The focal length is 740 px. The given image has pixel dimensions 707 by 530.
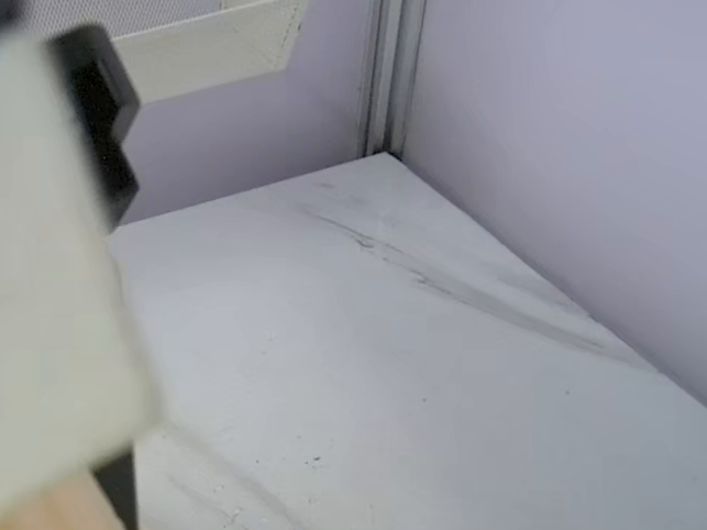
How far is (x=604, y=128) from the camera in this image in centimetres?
57.8

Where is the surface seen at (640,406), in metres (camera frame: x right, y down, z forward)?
(0.159, 0.083, 0.512)

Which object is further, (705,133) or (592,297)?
(592,297)

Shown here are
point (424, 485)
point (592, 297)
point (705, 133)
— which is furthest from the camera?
point (592, 297)

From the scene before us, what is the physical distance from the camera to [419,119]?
0.752 m

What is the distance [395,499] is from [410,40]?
427mm

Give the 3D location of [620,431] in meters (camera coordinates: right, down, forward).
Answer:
(0.144, 0.094, 0.492)

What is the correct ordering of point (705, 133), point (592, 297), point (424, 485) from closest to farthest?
point (424, 485)
point (705, 133)
point (592, 297)

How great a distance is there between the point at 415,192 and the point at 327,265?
126mm

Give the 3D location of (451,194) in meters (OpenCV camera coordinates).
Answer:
(0.074, -0.053, 0.727)

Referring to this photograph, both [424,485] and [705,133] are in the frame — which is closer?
[424,485]

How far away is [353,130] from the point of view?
779 mm

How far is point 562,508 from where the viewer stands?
0.442 meters

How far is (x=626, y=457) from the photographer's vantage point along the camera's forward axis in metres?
0.476

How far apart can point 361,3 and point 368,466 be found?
416mm

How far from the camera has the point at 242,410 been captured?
47.4 cm

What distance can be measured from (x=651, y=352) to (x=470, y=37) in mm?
266

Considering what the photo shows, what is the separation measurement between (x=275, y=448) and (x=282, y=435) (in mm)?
11

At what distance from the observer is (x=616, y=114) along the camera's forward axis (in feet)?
1.874

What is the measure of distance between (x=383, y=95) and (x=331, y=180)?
0.096m

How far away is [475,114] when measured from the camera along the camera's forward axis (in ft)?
2.245

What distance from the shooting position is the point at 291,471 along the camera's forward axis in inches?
17.30
